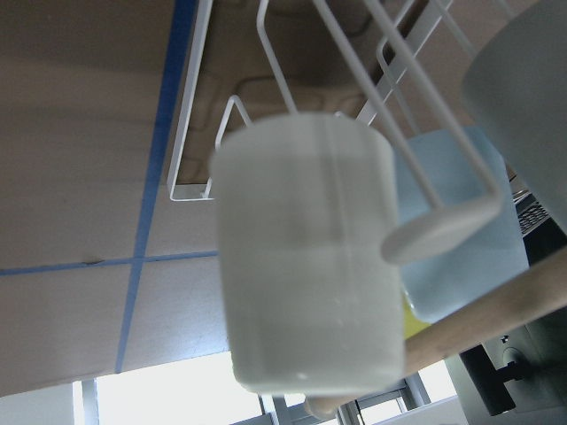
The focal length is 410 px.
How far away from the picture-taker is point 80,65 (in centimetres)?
20.2

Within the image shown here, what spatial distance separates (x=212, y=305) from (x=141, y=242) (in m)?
0.209

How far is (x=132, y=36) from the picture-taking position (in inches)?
7.80

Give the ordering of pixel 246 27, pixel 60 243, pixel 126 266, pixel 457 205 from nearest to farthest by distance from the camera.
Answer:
pixel 457 205, pixel 246 27, pixel 60 243, pixel 126 266

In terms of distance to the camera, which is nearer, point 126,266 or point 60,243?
point 60,243

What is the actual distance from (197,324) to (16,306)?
0.249 meters

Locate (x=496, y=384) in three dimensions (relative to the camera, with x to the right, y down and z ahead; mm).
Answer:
(314, 258, 605)

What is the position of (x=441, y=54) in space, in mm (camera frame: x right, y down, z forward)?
(103, -103, 269)

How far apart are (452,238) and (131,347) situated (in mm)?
594

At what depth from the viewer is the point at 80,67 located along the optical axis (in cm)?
20.3

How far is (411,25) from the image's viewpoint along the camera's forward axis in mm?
240

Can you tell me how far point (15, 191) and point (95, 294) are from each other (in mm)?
183

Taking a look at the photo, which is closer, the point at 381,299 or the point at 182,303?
the point at 381,299

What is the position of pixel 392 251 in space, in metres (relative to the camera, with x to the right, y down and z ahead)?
(0.023, 0.009, 0.088)

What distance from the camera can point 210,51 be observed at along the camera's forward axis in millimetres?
217

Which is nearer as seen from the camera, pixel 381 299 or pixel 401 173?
pixel 381 299

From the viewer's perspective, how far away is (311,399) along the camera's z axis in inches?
9.51

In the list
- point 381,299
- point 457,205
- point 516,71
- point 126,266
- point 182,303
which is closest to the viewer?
point 457,205

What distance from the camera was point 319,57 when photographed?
24.1 centimetres

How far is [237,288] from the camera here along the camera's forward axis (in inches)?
5.28

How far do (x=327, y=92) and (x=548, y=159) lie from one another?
5.99 inches

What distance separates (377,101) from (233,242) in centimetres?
6.5

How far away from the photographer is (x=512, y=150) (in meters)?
0.160
